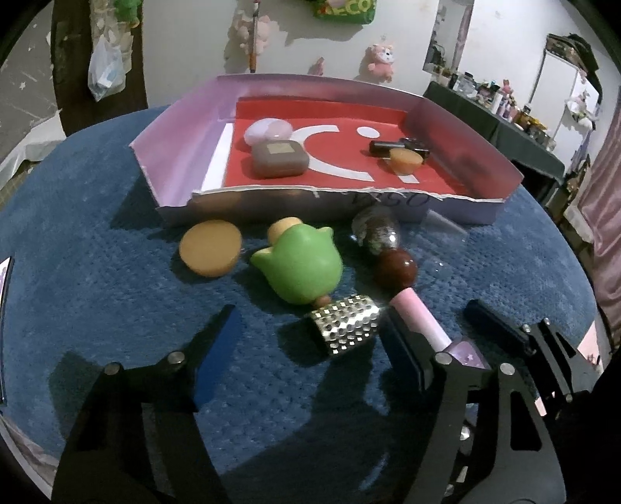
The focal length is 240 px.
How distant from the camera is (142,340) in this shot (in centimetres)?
10.2

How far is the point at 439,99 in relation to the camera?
116.0 cm

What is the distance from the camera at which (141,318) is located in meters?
0.110

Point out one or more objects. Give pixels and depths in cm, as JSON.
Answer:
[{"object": "shiny perforated silver metal cylinder", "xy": [346, 330], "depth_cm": 10.2}, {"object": "pink paper-card tray", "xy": [186, 144], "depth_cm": 19.1}]

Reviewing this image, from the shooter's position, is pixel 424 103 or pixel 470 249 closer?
pixel 470 249

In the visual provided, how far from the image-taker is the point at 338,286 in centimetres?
14.1

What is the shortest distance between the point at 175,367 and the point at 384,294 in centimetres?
11.9

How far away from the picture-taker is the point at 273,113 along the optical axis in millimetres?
287

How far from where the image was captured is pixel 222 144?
0.785ft

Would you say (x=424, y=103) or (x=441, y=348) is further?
(x=424, y=103)

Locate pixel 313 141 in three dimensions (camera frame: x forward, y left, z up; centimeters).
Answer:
(26.2, -0.5, 12.5)

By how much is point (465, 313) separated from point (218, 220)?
17.6cm

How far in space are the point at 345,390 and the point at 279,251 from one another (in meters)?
0.077

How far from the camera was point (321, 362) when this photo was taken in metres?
0.111

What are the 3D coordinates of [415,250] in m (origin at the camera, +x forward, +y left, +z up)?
(0.167, -0.081, -0.002)

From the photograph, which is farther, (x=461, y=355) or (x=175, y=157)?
(x=175, y=157)

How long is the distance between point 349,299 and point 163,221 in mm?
145

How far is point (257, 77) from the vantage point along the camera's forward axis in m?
0.254
